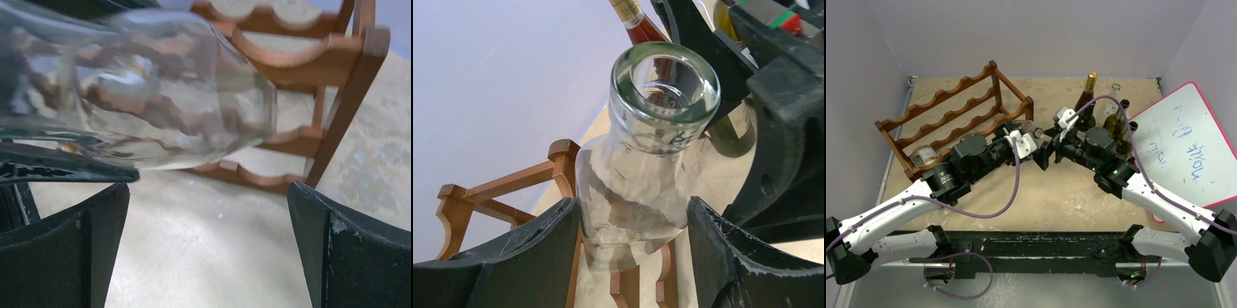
Verify: point 496,193 has smaller depth from the camera than point 704,165.
(A) Yes (B) No
A
Given point 467,87 and point 601,25, return the one farther from the camera.
(A) point 601,25 (B) point 467,87
A
How far do you reckon point 576,226 is from point 720,125?
(A) 319 mm (B) 584 mm (C) 1071 mm
A
If I'm looking through this camera, how far away is point 697,152?
(A) 508 mm (B) 262 mm
A
Given 750 mm, is point 720,125 nearer the camera than that?
(A) Yes (B) No
A
I'd like the distance from the camera to point 576,226.
(A) 64 mm (B) 91 mm (C) 129 mm
C
Estimate, in the real 3D scene, the distance from point 697,152 to point 704,165.
(A) 47 mm (B) 67 mm (C) 33 mm (D) 23 mm
C
